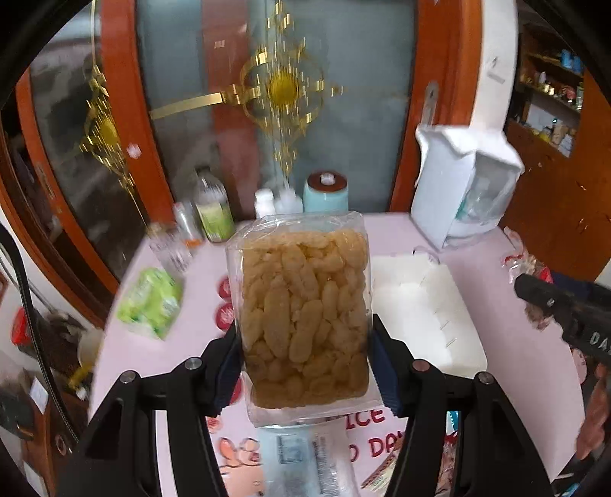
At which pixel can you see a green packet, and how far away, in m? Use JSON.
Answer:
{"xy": [151, 302], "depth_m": 0.386}

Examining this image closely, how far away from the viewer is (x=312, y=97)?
405 mm

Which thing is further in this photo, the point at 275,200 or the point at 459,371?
the point at 275,200

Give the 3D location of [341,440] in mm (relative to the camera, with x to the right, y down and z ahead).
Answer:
(54, 260, 262)

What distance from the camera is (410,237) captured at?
561mm

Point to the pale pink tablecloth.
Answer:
[508, 344]

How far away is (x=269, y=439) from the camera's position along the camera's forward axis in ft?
0.838

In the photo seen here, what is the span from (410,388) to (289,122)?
50.8 cm

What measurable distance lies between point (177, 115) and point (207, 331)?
1.485 ft

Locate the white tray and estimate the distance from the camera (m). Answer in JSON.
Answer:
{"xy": [428, 306], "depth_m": 0.421}

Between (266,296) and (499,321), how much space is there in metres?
0.564

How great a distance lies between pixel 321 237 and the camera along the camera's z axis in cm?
9.4

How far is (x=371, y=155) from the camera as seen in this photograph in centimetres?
52.9

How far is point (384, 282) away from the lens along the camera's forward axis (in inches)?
16.94

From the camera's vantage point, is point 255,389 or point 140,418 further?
point 255,389

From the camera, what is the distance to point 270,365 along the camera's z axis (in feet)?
0.294

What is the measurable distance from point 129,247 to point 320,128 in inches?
28.49

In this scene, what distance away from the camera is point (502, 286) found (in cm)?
44.9

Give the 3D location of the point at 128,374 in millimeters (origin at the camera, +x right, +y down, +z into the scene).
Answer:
(-61, 40, 58)

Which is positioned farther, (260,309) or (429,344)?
(429,344)
